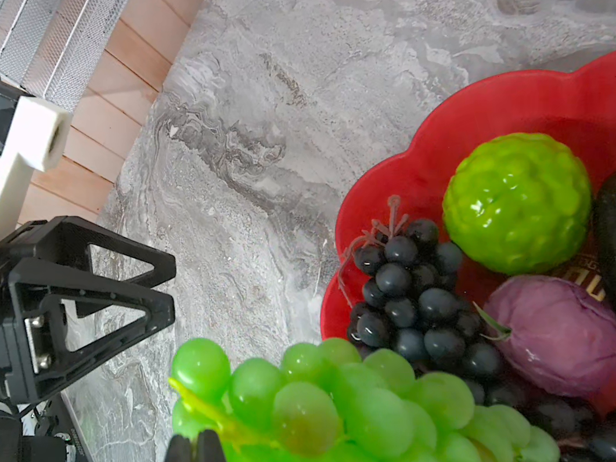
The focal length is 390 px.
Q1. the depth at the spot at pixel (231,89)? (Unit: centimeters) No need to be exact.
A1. ~52 cm.

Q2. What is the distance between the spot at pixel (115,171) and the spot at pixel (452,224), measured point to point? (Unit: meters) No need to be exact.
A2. ~0.62 m.

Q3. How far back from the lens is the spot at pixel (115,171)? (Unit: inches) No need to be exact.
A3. ~27 in.

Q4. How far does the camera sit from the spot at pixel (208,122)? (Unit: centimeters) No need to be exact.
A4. ~52 cm.

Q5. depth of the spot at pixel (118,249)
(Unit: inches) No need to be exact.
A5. ~9 in.

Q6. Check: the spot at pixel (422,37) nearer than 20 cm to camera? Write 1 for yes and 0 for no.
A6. 0

